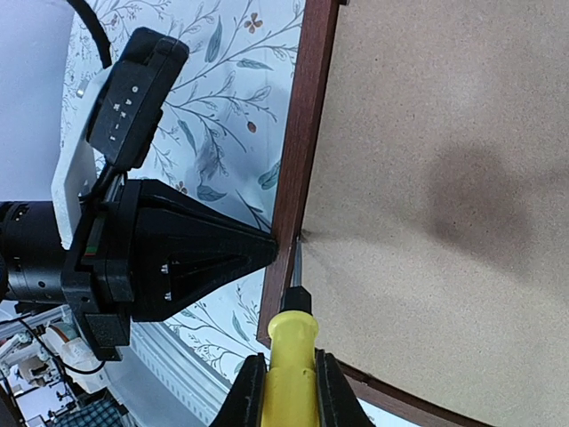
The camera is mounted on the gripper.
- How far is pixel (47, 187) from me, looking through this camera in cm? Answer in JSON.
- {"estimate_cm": 49.5}
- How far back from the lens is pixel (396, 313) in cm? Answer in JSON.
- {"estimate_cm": 14.8}
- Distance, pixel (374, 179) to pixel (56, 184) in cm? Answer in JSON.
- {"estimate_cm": 14.1}
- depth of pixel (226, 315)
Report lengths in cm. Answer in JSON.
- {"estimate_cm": 24.1}
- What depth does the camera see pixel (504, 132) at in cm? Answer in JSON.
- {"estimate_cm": 10.2}
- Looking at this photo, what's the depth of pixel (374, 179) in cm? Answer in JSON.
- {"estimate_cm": 14.1}
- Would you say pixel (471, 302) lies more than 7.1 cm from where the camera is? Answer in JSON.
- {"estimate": true}
